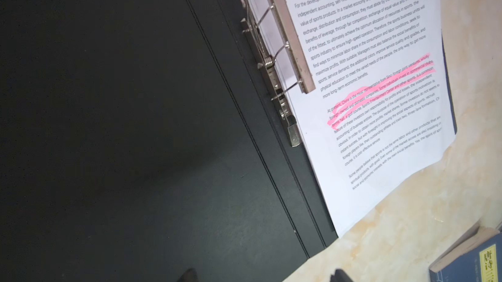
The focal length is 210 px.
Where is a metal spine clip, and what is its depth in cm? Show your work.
Position in the image: (265, 59)
Opposite edges: (257, 66), (302, 50)
Span in the image = sqrt((302 - 257)^2 + (66 - 50)^2) = 48 px
Real span ≈ 3.5 cm
Depth = focal length * real span / span in the image = 210 * 3.5 / 48 = 15.3 cm
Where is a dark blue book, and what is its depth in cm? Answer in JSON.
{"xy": [467, 274], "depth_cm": 30.0}
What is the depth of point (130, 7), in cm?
12.9
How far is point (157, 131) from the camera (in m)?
0.14
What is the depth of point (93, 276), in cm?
14.0
